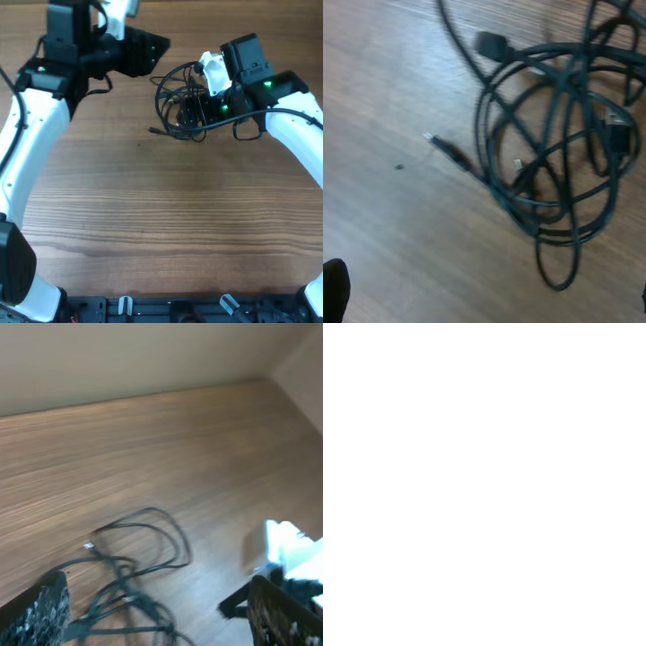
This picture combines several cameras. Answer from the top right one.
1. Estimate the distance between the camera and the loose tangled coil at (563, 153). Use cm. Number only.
21.1
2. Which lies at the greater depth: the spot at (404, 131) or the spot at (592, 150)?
spot at (404, 131)
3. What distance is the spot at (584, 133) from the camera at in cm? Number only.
20.5
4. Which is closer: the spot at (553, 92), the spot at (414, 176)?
spot at (553, 92)
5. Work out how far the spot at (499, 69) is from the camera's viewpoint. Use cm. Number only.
22.8
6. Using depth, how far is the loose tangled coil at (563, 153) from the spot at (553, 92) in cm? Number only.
4.3
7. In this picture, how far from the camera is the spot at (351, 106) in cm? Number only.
27.6
